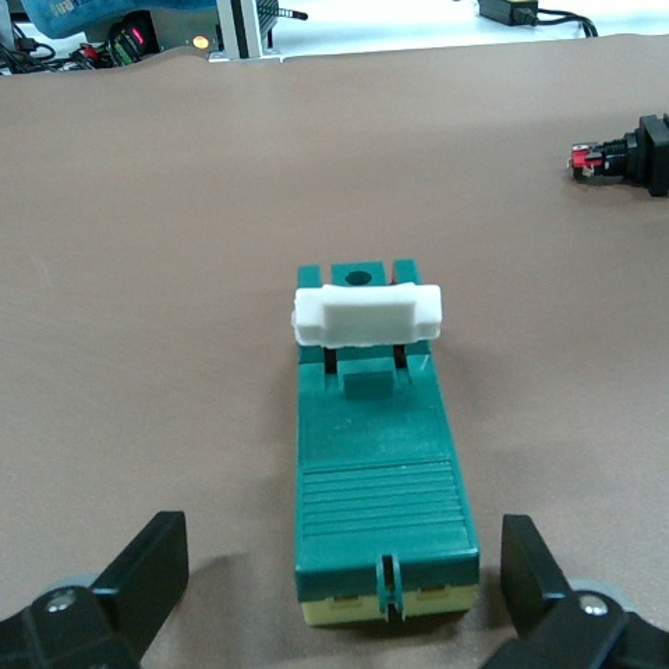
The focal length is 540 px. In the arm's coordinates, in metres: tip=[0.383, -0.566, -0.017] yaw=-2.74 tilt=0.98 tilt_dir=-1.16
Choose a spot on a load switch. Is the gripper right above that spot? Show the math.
Load switch: at (382, 460)
Where the gripper would land: (343, 544)
Gap right in the image ≈ 0.012 m
Gap up in the image ≈ 0.003 m
Image right, in the arm's axes = (cos(yaw), sin(yaw)) = (cos(-2.74), sin(-2.74)) = (-0.920, -0.391)
Image up, in the arm's axes = (-sin(yaw), cos(yaw)) = (0.391, -0.920)
Move = gap right * image right + gap up * image up = 0.012 * (-0.920, -0.391) + 0.003 * (0.391, -0.920) = (-0.010, -0.007) m
Goal = tip + move = (0.383, -0.566) + (-0.010, -0.007) = (0.373, -0.573) m
Length of the move = sqrt((-0.010)^2 + (-0.007)^2) = 0.012 m
Lined up (within 0.02 m)? 0.012 < 0.02, so yes
